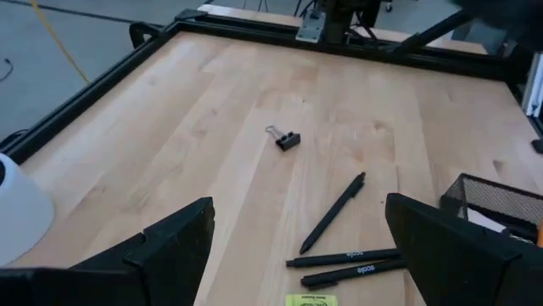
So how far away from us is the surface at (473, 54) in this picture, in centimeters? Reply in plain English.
About 58.7 cm from the camera.
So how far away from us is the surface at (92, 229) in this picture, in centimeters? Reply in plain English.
About 29.7 cm from the camera.
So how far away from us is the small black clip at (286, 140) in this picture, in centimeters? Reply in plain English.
About 39.4 cm from the camera.
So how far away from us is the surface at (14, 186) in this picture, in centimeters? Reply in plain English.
About 25.9 cm from the camera.
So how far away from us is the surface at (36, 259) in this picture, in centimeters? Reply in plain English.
About 27.2 cm from the camera.
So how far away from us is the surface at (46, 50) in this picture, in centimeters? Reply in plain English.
About 227.7 cm from the camera.
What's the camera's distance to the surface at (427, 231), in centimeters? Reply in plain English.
It's roughly 8.1 cm from the lens.
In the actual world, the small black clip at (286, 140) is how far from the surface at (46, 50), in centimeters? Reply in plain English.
Estimated: 282.6 cm.
